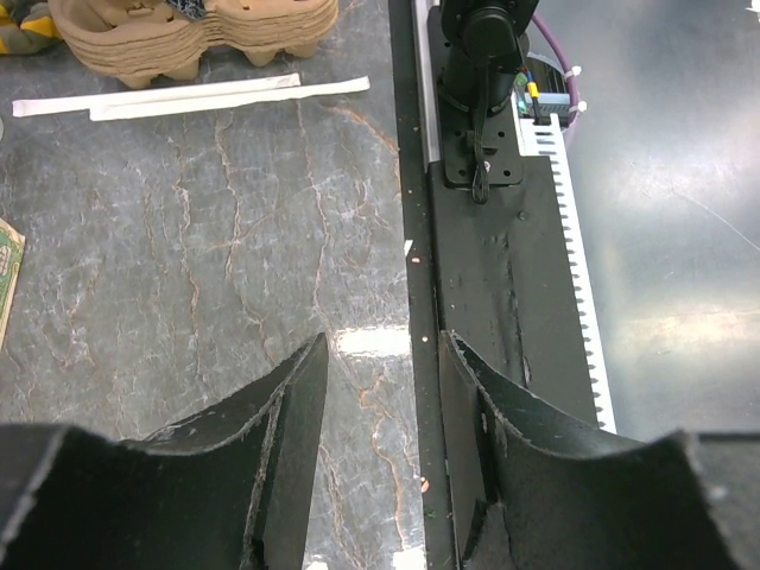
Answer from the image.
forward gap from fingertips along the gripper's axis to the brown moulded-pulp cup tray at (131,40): 27.2 cm.
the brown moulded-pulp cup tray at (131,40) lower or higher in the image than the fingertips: Higher.
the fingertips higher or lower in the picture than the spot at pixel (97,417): Higher.
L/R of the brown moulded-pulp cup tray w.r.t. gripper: Left.
